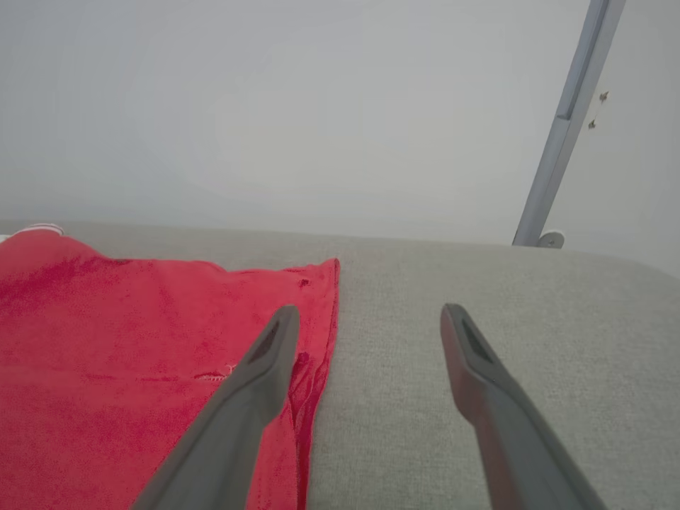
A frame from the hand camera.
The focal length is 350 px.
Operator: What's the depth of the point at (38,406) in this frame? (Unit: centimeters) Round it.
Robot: 22 centimeters
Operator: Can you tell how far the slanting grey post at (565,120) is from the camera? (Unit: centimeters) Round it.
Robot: 49 centimeters
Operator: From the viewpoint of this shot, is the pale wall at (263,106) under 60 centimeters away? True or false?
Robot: true
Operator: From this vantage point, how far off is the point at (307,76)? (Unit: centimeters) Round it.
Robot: 45 centimeters
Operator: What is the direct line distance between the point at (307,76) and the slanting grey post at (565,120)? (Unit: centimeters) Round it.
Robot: 38 centimeters
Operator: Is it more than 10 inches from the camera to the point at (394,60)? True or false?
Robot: true
